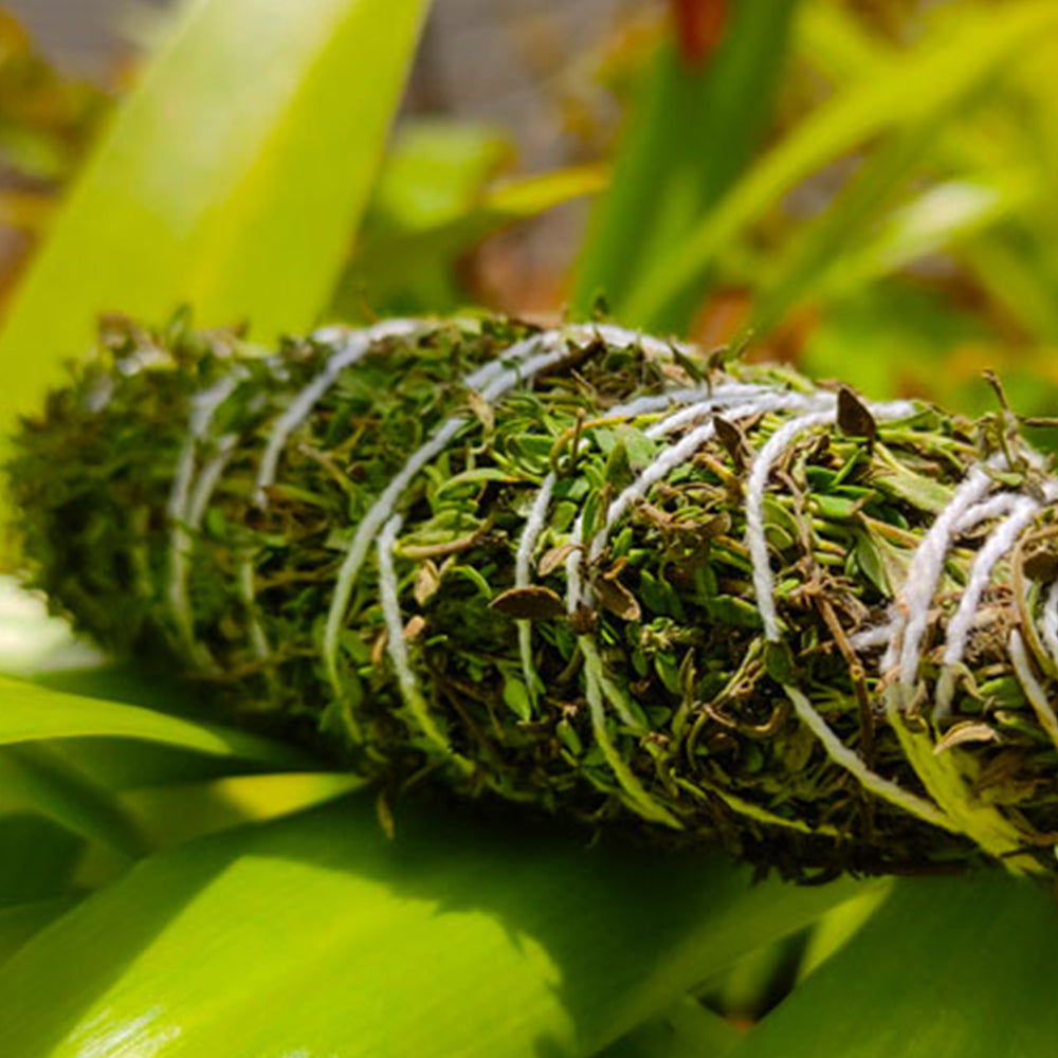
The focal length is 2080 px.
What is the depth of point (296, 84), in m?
0.311
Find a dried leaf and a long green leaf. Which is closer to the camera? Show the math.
Dried leaf: at (529, 604), depth ≈ 19.6 cm
Long green leaf: at (445, 239), depth ≈ 33.2 cm
Compare the depths: 19.6 < 33.2
Answer: dried leaf
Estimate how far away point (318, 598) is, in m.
0.220
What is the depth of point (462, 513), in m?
0.207
